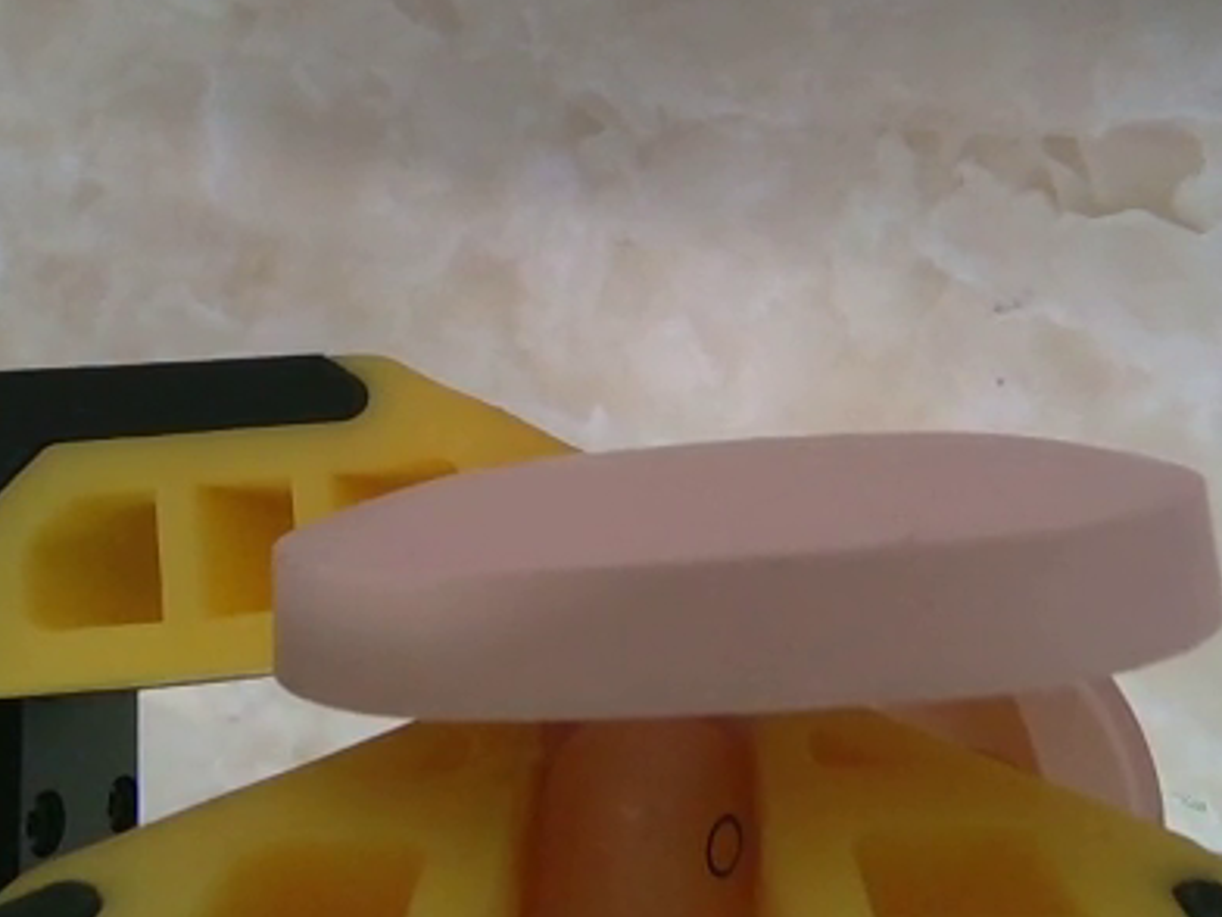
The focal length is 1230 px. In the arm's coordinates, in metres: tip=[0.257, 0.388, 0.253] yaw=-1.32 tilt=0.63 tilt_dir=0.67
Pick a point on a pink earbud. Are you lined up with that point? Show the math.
Pink earbud: pixel (628, 853)
Spot straight below the gripper: (641, 751)
Error right in the image: about 0.002 m
Error up in the image: about -0.004 m
Image right, in the arm's axes = (cos(yaw), sin(yaw)) = (cos(-1.32), sin(-1.32)) = (0.248, -0.969)
Image up, in the arm's axes = (-sin(yaw), cos(yaw)) = (0.969, 0.248)
Move = error right * image right + error up * image up = 0.002 * (0.248, -0.969) + (-0.004) * (0.969, 0.248) = (-0.003, -0.003) m
New position = tip + move = (0.257, 0.388) + (-0.003, -0.003) = (0.254, 0.385) m
Length of the move = sqrt((-0.003)^2 + (-0.003)^2) = 0.004 m
Lined up (within 0.02 m)? 0.004 < 0.02, so yes
